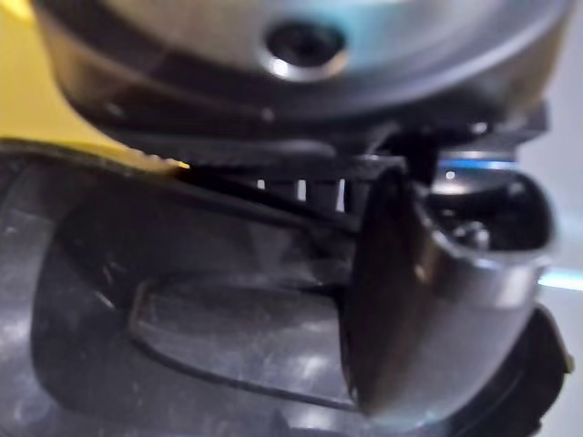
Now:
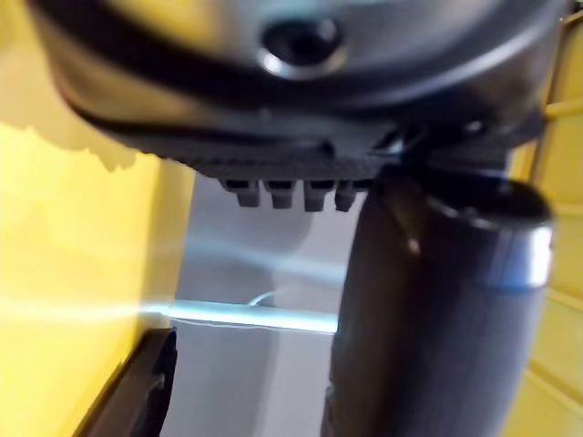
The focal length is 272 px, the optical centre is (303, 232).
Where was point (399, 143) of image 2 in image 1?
moved
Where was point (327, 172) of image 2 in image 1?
on the gripper
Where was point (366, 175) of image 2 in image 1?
on the gripper
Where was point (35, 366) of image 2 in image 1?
out of view
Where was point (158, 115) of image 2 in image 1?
moved
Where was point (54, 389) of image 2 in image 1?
out of view
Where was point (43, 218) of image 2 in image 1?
out of view
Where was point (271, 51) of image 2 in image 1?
moved
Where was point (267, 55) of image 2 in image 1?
moved
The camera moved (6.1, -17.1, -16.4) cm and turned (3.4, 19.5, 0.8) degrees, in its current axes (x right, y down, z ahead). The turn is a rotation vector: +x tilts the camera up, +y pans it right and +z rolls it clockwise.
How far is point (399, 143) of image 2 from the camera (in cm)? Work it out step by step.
Match in image 1: it moved, so can't triangulate
Depth ≈ 5.4 cm
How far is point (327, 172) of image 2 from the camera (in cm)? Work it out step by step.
Match in image 1: it moves with the camera, so can't triangulate
Depth ≈ 7.1 cm
